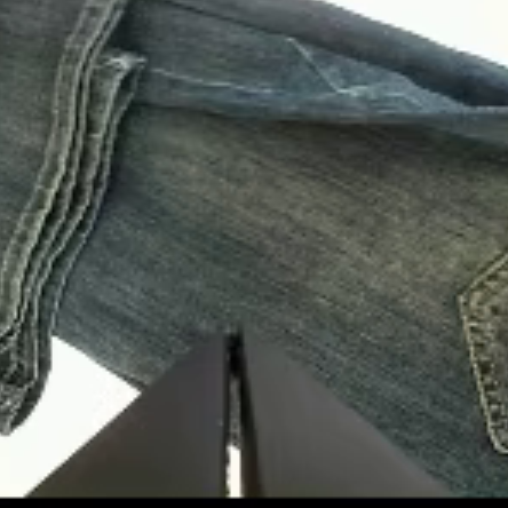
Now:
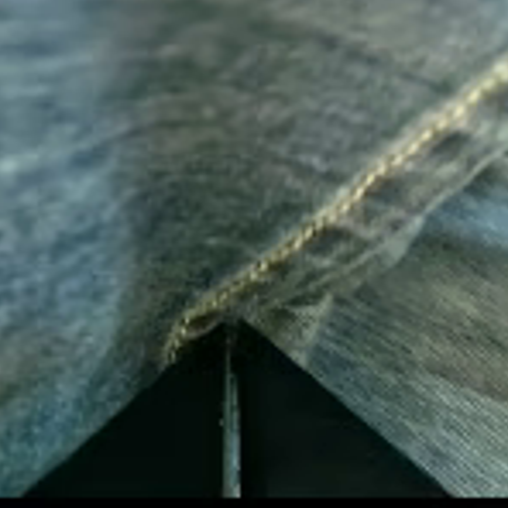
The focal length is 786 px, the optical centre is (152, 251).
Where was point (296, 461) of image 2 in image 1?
on the gripper
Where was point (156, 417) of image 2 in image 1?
on the gripper
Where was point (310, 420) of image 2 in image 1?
on the gripper
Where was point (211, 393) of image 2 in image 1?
on the gripper
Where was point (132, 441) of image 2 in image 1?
on the gripper
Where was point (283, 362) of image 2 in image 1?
on the gripper
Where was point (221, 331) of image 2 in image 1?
on the gripper
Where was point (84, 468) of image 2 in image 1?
on the gripper
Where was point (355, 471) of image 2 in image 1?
on the gripper
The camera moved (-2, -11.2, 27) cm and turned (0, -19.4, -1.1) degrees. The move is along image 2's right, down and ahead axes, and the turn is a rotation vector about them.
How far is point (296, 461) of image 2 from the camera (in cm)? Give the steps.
Match in image 1: it moves with the camera, so can't triangulate
Depth by eye ~ 10.5 cm
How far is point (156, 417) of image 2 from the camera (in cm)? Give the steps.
Match in image 1: it moves with the camera, so can't triangulate
Depth by eye ~ 11.7 cm
